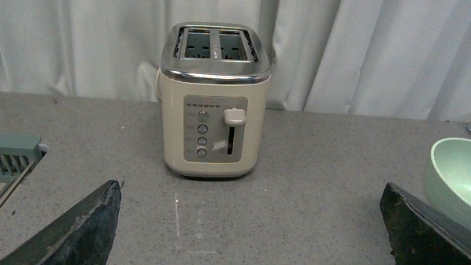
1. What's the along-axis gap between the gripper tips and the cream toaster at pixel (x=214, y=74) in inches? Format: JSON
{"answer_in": 11.9}
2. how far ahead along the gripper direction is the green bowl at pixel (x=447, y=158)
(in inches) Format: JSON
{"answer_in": 9.3}
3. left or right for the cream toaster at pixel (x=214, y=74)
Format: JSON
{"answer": "left"}
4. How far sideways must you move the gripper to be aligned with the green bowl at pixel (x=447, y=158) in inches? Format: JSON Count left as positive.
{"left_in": -10.7}
